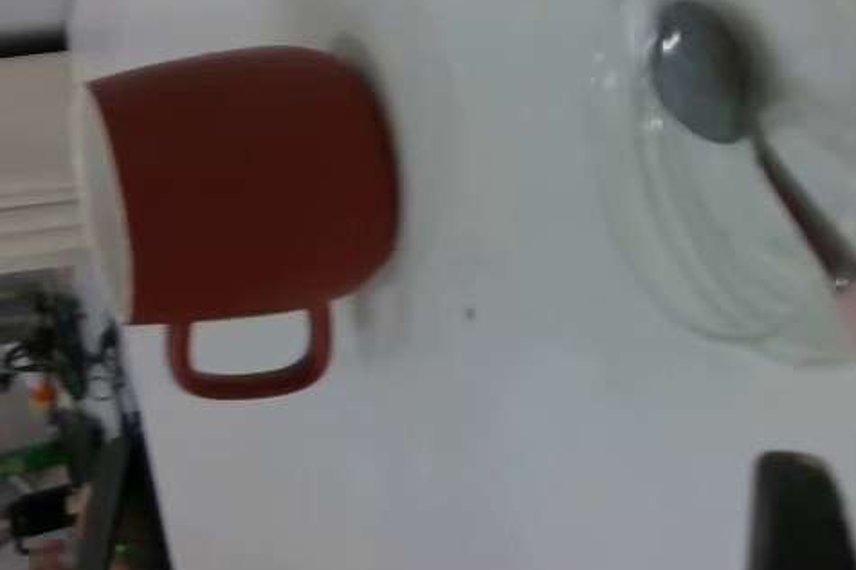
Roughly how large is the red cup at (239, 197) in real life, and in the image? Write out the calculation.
Real span ≈ 12.4 cm
Endpoints: (221, 54), (264, 396)
Apparent span = √((264 - 221)² + (396 - 54)²) = 345 px
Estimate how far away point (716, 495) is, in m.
0.25
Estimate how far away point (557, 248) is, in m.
0.29
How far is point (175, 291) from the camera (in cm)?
34.0
